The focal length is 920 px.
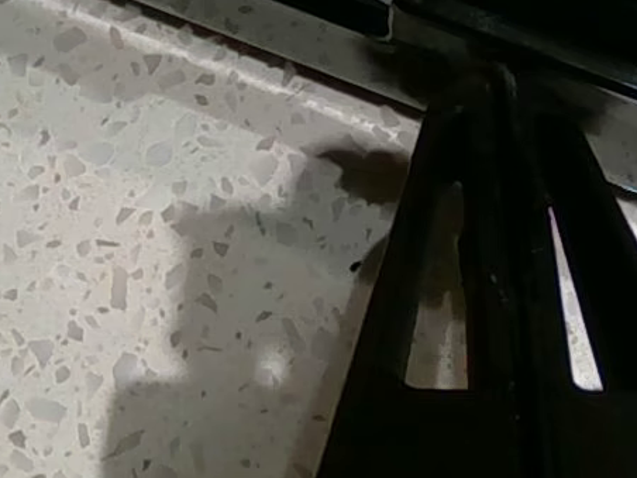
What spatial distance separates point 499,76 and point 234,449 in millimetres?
82

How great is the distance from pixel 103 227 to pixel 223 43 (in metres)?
0.04

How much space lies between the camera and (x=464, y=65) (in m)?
0.13

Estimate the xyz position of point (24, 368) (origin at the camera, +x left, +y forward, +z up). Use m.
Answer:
(0.052, 0.172, -0.023)

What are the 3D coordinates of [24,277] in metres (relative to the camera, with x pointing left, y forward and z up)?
(0.053, 0.175, -0.007)

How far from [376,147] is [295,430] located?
0.173 feet

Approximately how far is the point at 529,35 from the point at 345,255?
64 mm

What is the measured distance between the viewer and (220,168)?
0.17 m

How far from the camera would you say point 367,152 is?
0.17 m

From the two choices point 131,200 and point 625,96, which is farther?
point 131,200

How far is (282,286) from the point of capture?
16.9cm

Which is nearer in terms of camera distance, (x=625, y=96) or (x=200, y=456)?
(x=625, y=96)

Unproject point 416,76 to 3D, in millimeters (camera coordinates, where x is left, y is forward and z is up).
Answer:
(-16, 142, 26)

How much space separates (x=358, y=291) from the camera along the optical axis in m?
0.17

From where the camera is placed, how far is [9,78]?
18.2 cm

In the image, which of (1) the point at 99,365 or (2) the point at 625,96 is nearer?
(2) the point at 625,96

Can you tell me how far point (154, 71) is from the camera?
17.9 cm

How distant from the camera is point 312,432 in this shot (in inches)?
6.45

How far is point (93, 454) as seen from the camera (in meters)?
0.17

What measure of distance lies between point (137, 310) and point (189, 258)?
0.042ft
